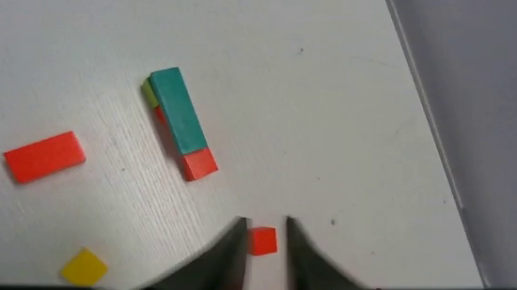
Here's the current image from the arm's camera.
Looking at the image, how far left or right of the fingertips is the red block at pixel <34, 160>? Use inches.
Left 7.2 inches.
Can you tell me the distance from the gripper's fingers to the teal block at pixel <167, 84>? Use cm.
21.4 centimeters.
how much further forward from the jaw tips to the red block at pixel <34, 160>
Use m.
0.106 meters.
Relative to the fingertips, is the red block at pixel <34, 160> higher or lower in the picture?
Higher.
